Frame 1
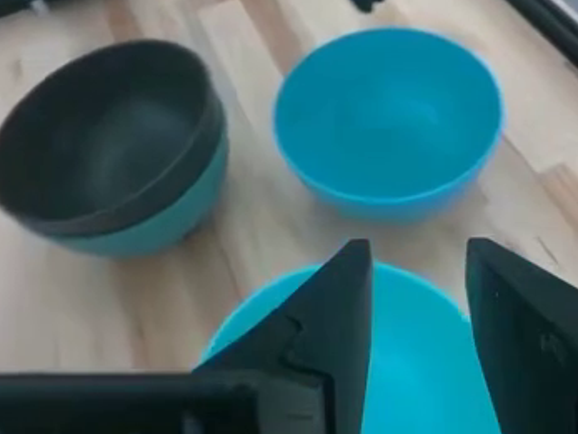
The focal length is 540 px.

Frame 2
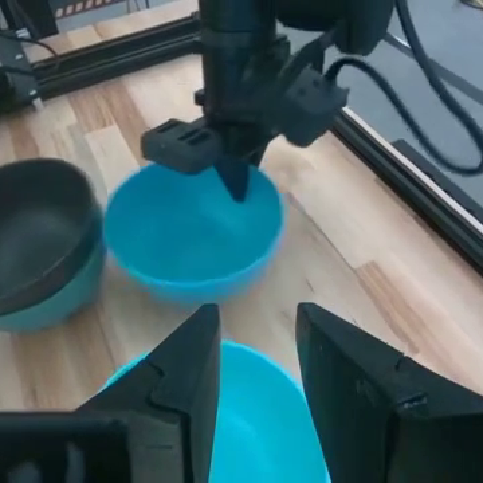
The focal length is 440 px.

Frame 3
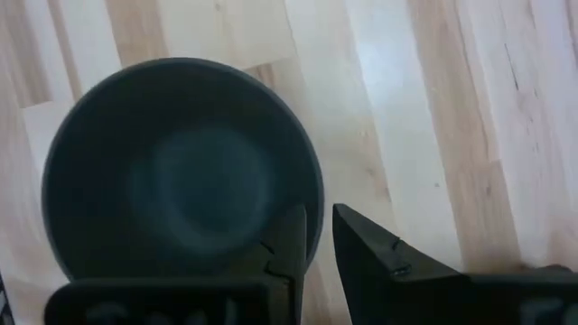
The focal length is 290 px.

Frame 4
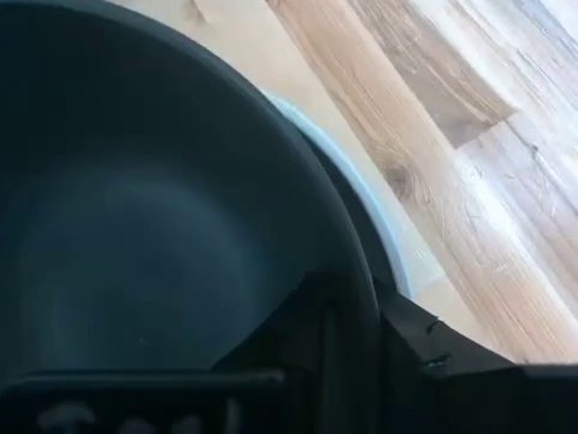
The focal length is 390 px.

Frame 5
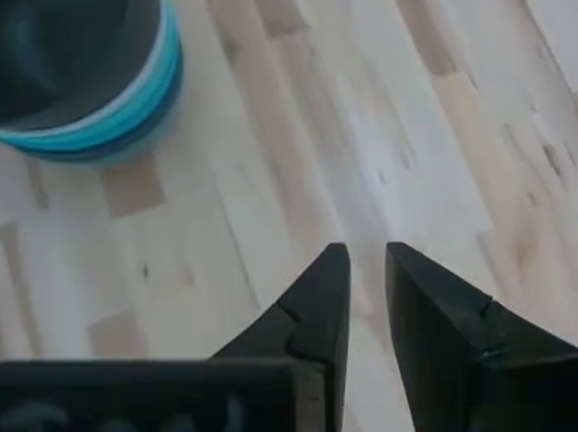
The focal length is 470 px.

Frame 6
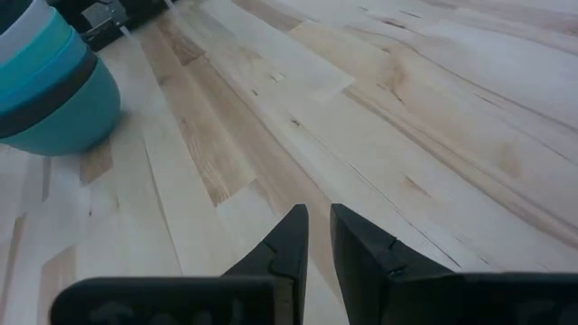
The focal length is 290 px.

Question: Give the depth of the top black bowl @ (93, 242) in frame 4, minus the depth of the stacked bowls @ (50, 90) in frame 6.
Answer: -6.0 in.

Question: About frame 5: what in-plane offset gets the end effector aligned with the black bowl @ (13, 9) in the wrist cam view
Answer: Left: 8.7 in; up: 2.0 in.

